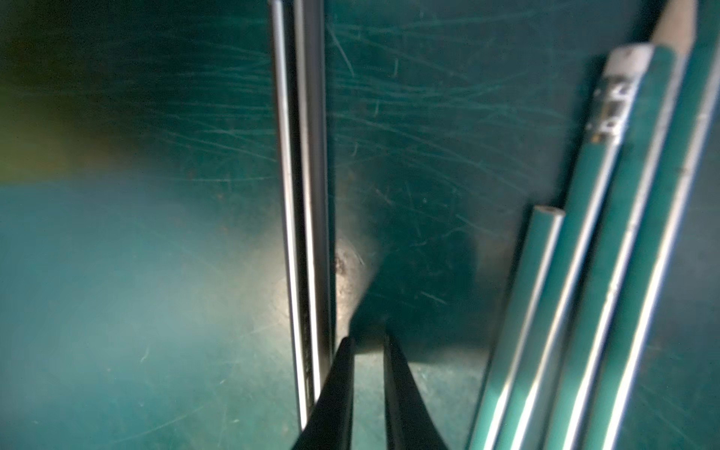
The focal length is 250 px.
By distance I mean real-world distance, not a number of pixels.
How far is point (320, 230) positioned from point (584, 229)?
0.076 m

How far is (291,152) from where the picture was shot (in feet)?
0.258

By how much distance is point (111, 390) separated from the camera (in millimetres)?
130

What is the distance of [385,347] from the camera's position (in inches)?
3.63

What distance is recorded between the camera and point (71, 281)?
0.113m

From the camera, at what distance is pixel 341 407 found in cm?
6.9

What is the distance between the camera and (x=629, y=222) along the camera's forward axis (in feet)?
0.221

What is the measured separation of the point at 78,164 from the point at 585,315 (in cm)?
18.2

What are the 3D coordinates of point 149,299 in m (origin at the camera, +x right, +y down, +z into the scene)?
(-0.090, 0.033, 0.108)

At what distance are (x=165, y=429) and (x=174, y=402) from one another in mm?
22

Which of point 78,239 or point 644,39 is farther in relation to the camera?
point 78,239

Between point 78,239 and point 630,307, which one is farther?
point 78,239

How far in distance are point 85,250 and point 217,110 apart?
8.8 cm

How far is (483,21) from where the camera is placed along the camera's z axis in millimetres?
64

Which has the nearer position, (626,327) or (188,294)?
(626,327)

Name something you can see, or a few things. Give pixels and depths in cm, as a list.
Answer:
- dark pencil (308,195): 8.1 cm

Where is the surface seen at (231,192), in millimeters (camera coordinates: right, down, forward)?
(-44, -8, 88)

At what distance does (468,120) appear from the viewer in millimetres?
71
